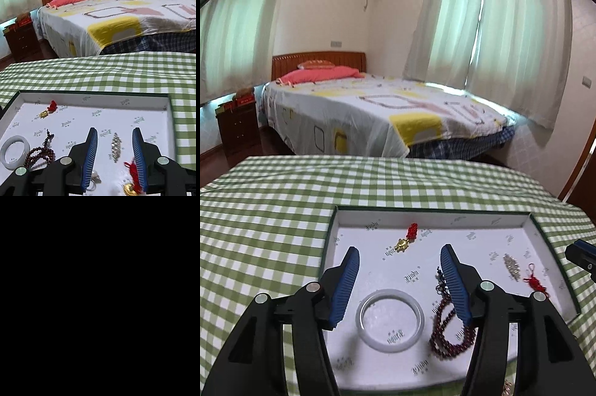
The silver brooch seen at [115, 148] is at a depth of 216 millimetres.
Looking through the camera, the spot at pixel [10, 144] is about 255 millimetres away.
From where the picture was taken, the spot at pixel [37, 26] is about 2061 millimetres away.
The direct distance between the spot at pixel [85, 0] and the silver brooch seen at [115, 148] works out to 1971 millimetres.
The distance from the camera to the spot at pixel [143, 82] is 305 millimetres.
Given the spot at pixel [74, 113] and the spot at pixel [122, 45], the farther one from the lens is the spot at pixel [122, 45].
